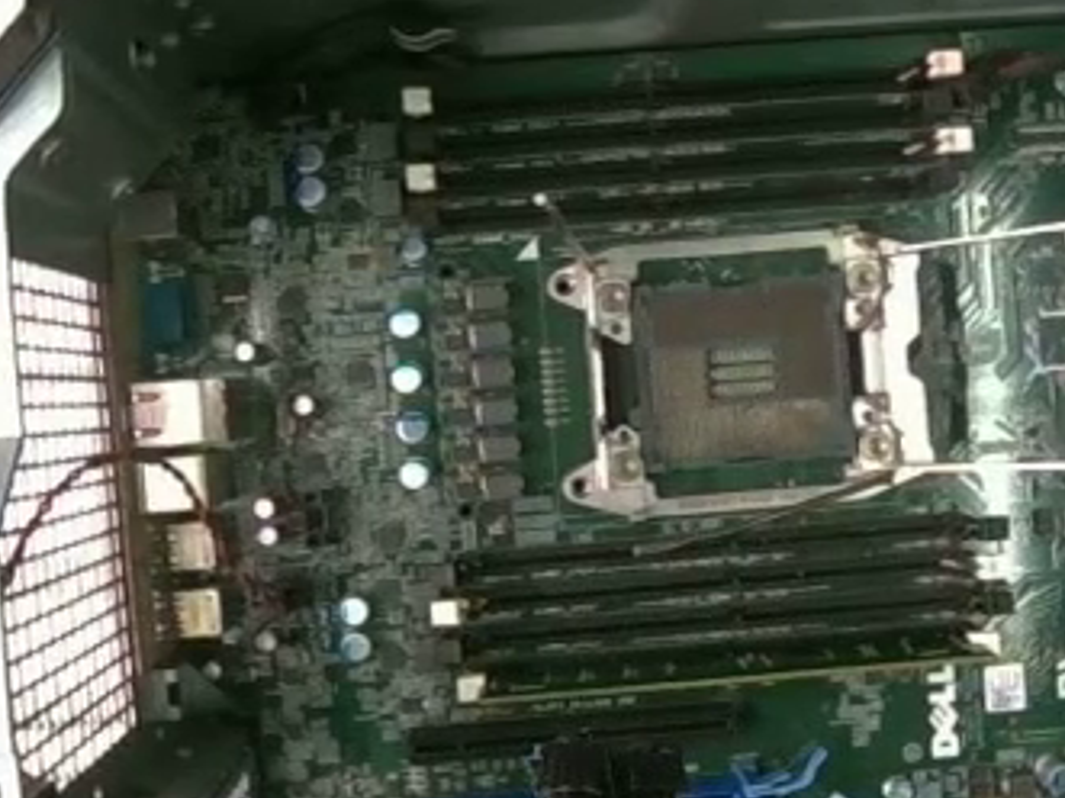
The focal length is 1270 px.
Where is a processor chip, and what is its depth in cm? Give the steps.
Pixel: (741, 361)
Opposite edges: (639, 382), (847, 367)
Span in pixels = √((847 - 639)² + (382 - 367)²) = 209 px
Actual span ≈ 5.8 cm
Depth = focal length × actual span / span in pixels = 1270 × 5.8 / 209 = 35.2 cm
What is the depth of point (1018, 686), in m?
0.357
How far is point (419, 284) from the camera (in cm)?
35.1
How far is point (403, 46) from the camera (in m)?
0.333
